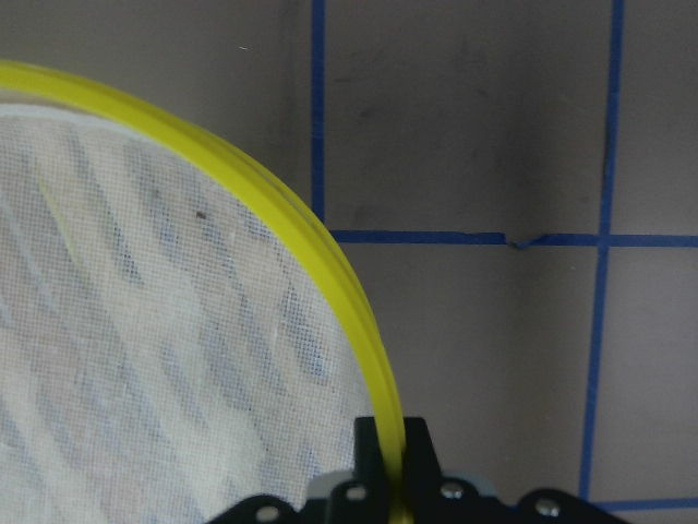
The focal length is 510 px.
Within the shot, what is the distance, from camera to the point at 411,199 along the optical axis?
348 millimetres

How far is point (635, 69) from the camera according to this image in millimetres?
346

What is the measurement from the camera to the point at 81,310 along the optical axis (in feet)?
0.62

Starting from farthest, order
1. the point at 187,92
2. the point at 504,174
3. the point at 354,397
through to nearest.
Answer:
1. the point at 504,174
2. the point at 187,92
3. the point at 354,397

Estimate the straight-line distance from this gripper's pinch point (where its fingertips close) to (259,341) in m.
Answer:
0.06

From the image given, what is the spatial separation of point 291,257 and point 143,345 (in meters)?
0.07

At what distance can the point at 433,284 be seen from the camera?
35.6 cm

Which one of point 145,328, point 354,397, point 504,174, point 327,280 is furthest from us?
point 504,174

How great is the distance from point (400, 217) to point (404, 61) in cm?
10.2

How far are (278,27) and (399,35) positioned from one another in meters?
0.08

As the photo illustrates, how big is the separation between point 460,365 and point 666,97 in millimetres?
235

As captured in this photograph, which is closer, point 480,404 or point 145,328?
point 145,328

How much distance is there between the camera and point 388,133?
0.34m

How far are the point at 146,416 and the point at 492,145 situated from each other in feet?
0.89

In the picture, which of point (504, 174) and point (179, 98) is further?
point (504, 174)

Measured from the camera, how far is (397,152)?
0.34 meters

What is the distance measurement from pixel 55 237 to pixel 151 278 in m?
0.04

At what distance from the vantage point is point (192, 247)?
0.584ft

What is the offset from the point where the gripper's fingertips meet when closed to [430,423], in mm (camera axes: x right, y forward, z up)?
(45, 208, -59)

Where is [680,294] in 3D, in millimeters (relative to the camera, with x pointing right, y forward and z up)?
(240, 369, -23)

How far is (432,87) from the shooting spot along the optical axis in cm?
33.7

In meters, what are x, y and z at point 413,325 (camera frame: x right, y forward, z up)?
(0.044, 0.357, -0.045)

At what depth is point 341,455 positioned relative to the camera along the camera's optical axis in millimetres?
171

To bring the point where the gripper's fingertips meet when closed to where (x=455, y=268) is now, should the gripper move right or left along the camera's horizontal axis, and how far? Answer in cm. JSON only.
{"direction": "right", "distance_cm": 6.1}

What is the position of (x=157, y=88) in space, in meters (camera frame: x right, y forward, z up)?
(-0.124, 0.323, 0.110)

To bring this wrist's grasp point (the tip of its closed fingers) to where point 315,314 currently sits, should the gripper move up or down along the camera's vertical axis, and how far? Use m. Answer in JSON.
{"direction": "up", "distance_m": 0.040}

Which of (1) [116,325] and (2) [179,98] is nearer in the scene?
(1) [116,325]
